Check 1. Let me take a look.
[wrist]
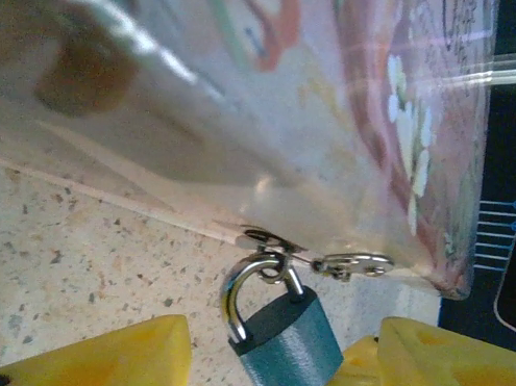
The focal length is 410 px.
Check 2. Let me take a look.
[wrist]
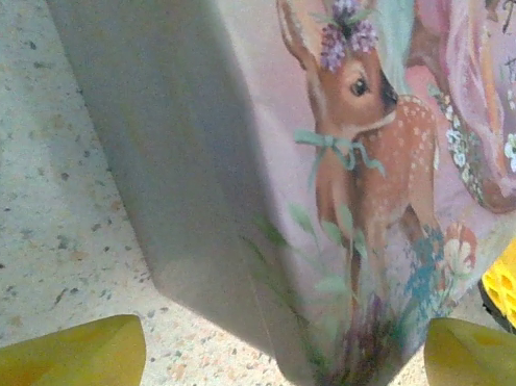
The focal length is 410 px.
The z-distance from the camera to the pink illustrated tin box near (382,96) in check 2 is 86 mm.
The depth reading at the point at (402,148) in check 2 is 91 mm.
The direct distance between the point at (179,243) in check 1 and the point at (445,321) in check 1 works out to 616 mm.
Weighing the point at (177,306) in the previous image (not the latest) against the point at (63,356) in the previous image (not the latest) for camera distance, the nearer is the point at (63,356) in the previous image (not the latest).
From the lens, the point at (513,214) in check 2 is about 131 mm away.
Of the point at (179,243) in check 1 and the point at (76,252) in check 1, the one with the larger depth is the point at (179,243) in check 1.
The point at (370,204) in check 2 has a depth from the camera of 85 mm.
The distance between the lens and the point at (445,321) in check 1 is 634 mm.
